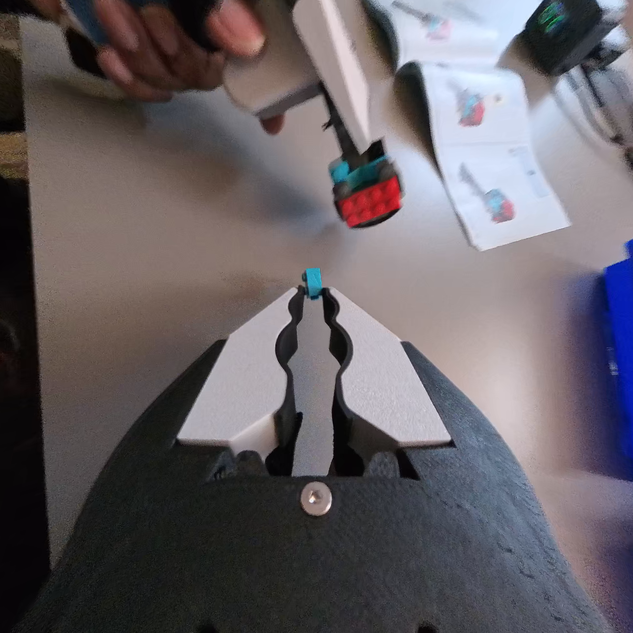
| range to the surface at (562, 0) | 11.5 inches |
| estimated depth of the small teal brick at (313, 281) | 5.8 inches |
| sensor-to-surface at (546, 578) distance | 1.7 inches |
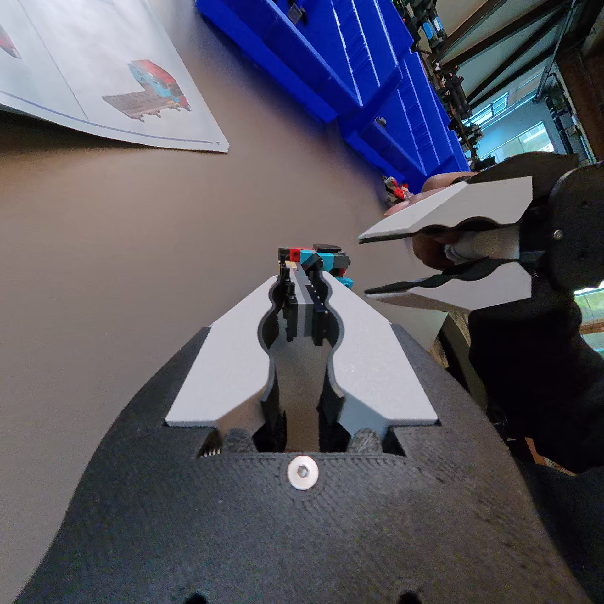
| range to the table at (114, 261) | 5.1 inches |
| estimated depth of the lego model at (305, 288) | 4.8 inches |
| sensor-to-surface at (113, 328) distance | 4.7 inches |
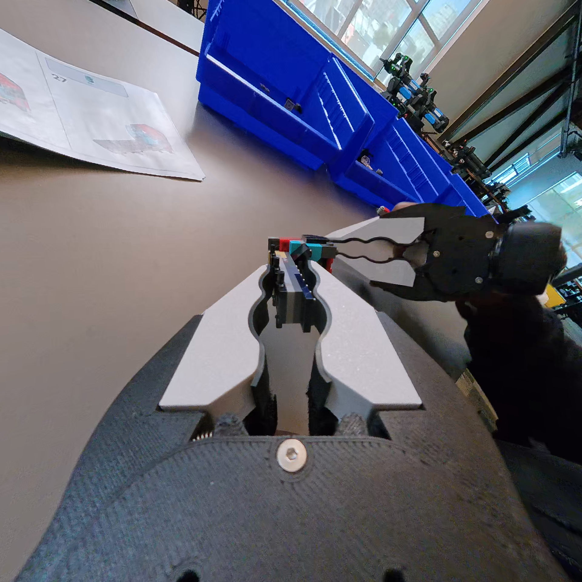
| range to the partly built lego model at (294, 267) | 5.4 inches |
| estimated depth of the surface at (76, 235) | 5.8 inches |
| sensor-to-surface at (269, 243) distance | 6.7 inches |
